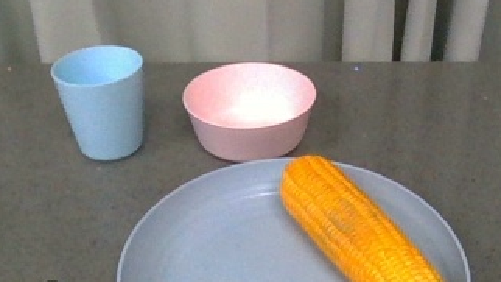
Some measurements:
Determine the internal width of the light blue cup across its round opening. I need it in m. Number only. 0.073
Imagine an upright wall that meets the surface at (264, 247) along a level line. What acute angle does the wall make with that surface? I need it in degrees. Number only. 88
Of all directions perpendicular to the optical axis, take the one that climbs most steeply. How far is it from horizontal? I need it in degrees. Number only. 58
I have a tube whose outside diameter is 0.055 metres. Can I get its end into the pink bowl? yes
